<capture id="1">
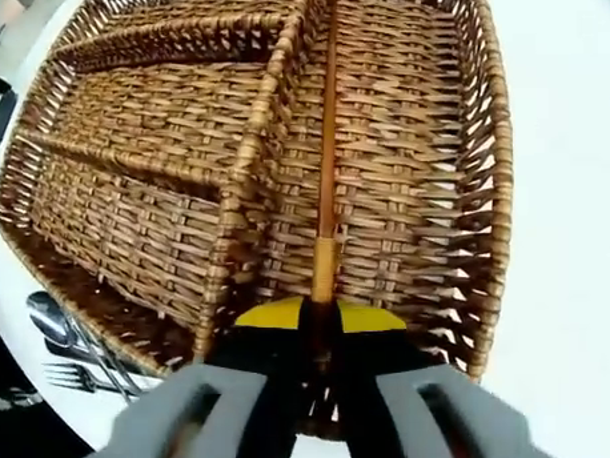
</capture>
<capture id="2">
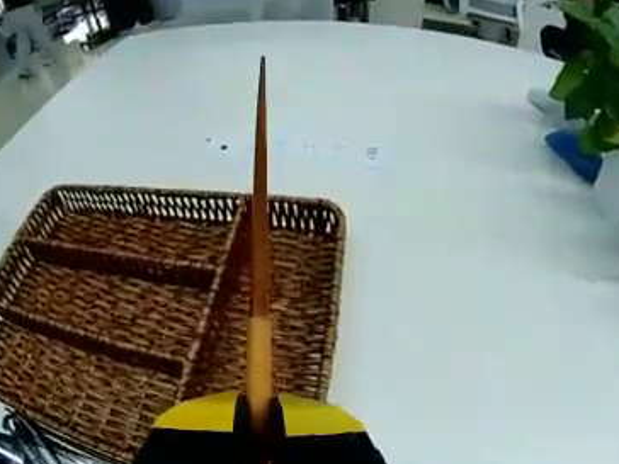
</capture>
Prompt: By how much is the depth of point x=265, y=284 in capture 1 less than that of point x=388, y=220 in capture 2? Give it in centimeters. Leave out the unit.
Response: 25.1

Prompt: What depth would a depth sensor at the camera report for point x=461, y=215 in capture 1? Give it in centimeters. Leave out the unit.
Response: 12.0

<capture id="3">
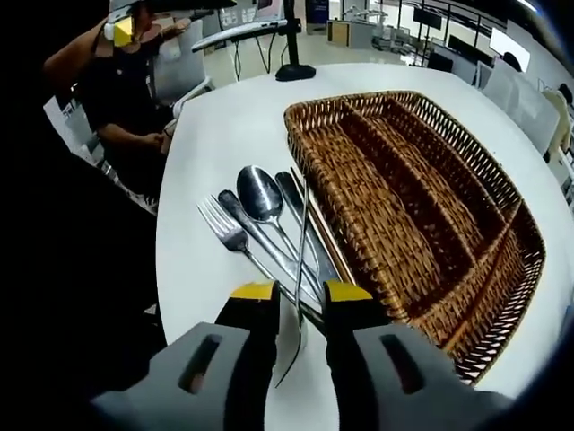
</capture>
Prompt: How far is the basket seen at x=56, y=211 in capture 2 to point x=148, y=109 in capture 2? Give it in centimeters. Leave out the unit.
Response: 27.2

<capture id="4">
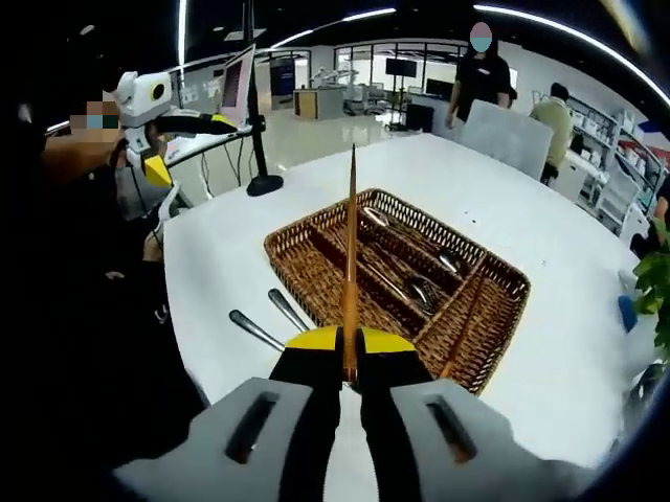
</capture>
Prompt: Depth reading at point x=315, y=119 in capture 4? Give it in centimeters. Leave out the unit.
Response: 478.9

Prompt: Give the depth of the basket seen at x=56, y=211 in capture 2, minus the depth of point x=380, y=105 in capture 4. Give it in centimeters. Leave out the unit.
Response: -458.1

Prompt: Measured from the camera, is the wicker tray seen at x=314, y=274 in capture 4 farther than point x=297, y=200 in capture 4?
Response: no

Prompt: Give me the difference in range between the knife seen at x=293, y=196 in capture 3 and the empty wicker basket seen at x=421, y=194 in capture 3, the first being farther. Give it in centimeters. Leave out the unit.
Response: 5.1

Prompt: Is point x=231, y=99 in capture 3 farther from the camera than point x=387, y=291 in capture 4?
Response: yes

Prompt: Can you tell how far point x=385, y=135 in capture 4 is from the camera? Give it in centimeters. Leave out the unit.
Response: 376.0

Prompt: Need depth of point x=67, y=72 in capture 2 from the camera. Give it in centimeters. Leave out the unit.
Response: 279.8

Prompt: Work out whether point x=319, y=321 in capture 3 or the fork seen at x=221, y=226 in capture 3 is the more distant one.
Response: fork seen at x=221, y=226 in capture 3

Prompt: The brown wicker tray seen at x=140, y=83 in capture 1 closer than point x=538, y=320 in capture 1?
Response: no

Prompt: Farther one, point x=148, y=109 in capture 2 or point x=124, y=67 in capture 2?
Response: point x=124, y=67 in capture 2

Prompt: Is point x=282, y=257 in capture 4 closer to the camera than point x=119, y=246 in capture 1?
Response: no

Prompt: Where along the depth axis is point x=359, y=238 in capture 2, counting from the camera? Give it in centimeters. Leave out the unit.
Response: 36.9

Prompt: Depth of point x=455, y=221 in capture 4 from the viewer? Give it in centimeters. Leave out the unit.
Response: 44.4

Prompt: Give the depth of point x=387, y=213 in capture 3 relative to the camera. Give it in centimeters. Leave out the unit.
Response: 17.7

